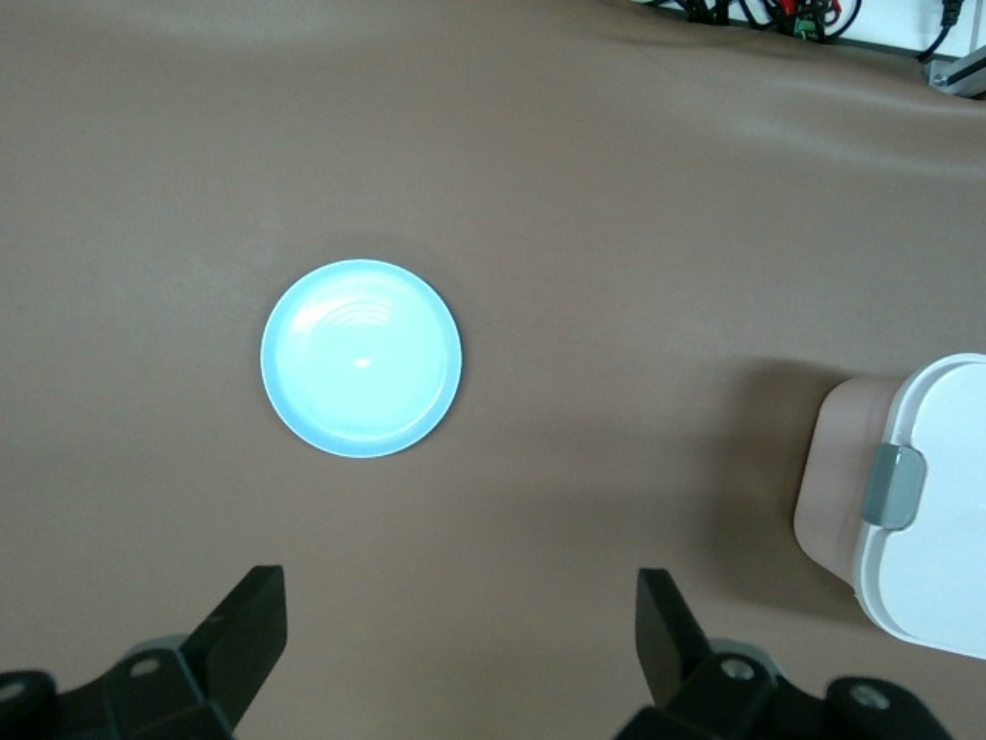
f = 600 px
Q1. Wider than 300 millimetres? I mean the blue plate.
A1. No

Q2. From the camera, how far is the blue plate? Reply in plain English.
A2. 567 millimetres, roughly.

